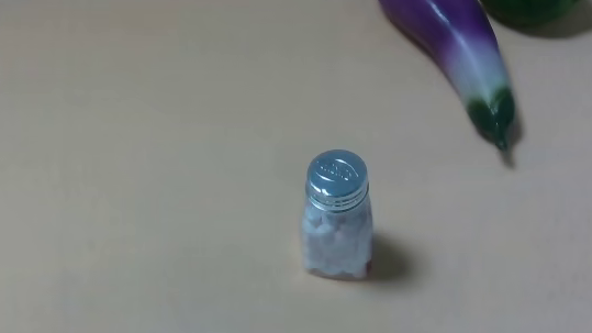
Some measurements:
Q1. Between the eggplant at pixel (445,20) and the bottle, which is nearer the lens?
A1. the bottle

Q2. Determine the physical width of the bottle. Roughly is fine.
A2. 35 millimeters

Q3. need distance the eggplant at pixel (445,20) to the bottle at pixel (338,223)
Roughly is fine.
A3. 198 millimeters

